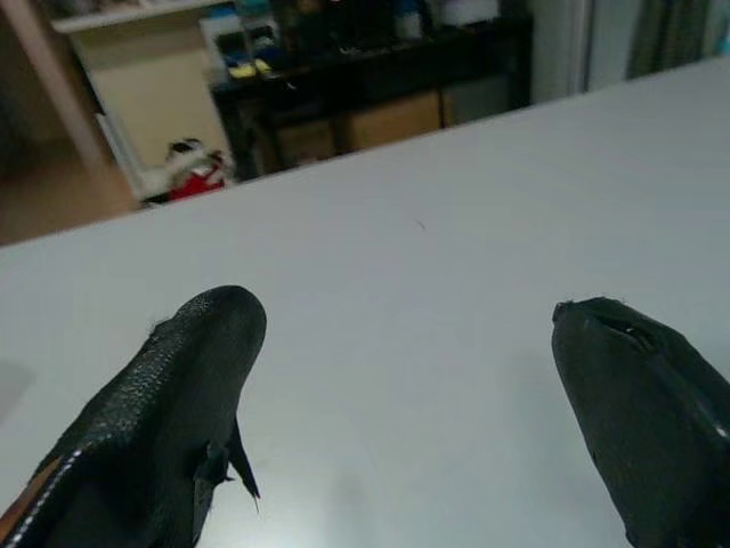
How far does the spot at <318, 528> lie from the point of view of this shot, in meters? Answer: I'd estimate 0.214 meters.
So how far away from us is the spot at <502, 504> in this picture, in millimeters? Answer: The spot at <502, 504> sits about 207 millimeters away.
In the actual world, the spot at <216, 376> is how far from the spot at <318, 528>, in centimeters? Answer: Estimated: 17.0 centimeters.
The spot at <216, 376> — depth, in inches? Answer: It's about 3.0 inches away.
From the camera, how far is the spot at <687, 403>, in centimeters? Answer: 6.5 centimeters.
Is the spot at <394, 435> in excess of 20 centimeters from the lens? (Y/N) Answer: Y
